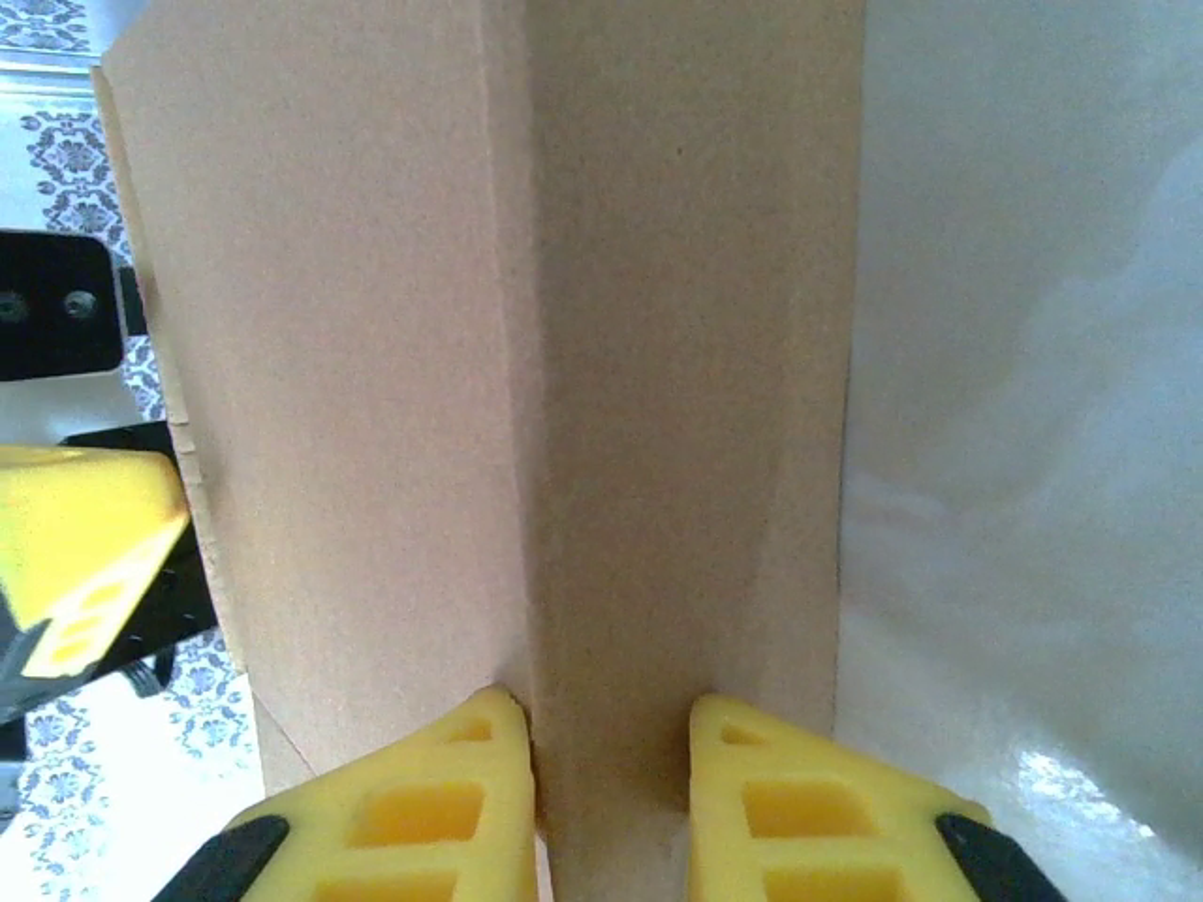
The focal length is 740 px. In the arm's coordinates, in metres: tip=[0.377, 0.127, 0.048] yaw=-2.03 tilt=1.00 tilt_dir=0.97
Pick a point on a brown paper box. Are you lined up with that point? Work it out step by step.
Brown paper box: at (495, 271)
Where the gripper would land if lowered straight down: (812, 645)
Error right in the image ≈ 0.002 m
Error up in the image ≈ 0.058 m
Image right, in the arm's axes = (cos(yaw), sin(yaw)) = (cos(-2.03), sin(-2.03)) = (-0.443, -0.896)
Image up, in the arm's axes = (-sin(yaw), cos(yaw)) = (0.896, -0.443)
Move = error right × image right + error up × image up = 0.002 × (-0.443, -0.896) + 0.058 × (0.896, -0.443) = (0.051, -0.027) m
Target = tip + move = (0.377, 0.127) + (0.051, -0.027) = (0.428, 0.100) m
Distance to move = √(0.051² + (-0.027)²) = 0.058 m
Lined up (within 0.02 m)? 0.058 ≥ 0.02, so no
